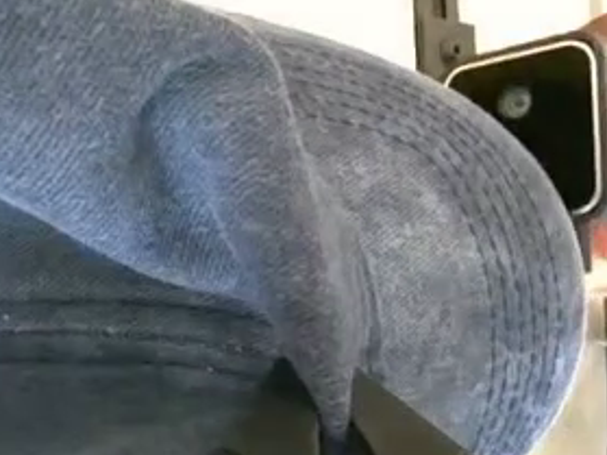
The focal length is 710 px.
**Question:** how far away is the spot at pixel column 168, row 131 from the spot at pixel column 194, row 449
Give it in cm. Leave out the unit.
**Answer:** 4.7

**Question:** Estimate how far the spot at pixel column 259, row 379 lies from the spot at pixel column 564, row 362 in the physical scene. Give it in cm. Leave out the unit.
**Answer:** 6.7

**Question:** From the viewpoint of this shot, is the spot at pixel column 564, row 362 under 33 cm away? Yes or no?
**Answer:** Yes.

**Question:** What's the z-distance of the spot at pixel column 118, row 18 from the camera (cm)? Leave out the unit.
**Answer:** 9.6

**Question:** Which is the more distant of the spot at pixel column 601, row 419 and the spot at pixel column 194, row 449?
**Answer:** spot at pixel column 601, row 419

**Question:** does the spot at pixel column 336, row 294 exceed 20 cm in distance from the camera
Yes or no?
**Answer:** No.

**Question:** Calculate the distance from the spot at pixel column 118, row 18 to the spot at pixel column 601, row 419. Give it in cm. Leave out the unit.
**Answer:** 200.2

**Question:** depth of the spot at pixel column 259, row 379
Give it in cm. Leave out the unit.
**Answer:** 10.9

